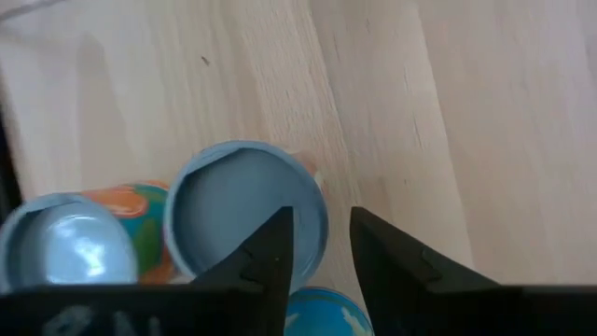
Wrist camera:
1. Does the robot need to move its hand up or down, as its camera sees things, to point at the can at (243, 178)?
That's a move up.
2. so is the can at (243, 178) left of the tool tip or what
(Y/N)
Y.
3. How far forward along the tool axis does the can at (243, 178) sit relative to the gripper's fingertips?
Still 11 millimetres.
